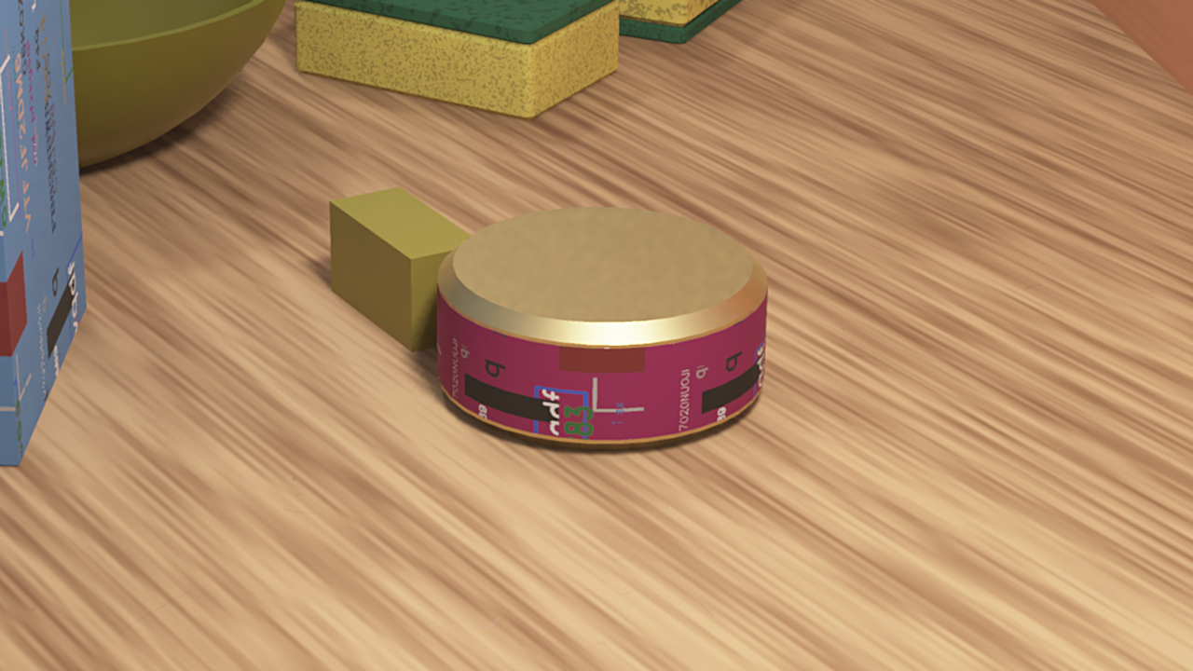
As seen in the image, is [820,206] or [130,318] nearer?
[130,318]

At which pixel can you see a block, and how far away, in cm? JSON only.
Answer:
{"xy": [391, 261], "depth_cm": 80.5}

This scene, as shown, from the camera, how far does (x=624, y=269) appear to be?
30.33 inches

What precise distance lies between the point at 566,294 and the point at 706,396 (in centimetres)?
4.4

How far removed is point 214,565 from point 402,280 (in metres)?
0.131

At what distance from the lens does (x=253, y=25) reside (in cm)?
90.5

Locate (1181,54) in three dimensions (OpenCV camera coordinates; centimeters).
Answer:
(19.6, -9.4, 101.1)

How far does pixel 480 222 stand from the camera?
2.925ft

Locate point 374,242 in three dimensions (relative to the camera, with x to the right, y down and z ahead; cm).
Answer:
(-6.0, -2.5, 81.3)

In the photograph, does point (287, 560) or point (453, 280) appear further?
point (453, 280)

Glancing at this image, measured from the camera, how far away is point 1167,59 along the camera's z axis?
1.024 metres

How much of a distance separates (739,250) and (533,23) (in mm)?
201

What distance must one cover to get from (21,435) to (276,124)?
24.4cm

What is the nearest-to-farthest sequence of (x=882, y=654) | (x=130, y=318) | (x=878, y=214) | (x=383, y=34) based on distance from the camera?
(x=882, y=654)
(x=130, y=318)
(x=878, y=214)
(x=383, y=34)

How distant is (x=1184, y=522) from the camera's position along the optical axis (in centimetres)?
72.4

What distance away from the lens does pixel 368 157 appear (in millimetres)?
940

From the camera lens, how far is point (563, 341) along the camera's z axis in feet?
2.423

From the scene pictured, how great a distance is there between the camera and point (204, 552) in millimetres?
702
